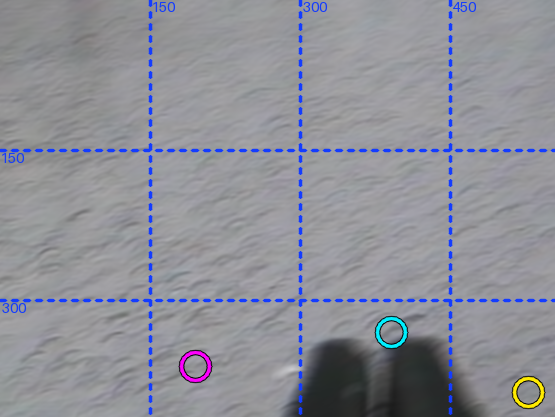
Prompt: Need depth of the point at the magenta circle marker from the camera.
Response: 25.5cm

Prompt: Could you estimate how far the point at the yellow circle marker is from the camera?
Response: 23.8cm

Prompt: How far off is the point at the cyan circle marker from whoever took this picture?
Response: 26.1cm

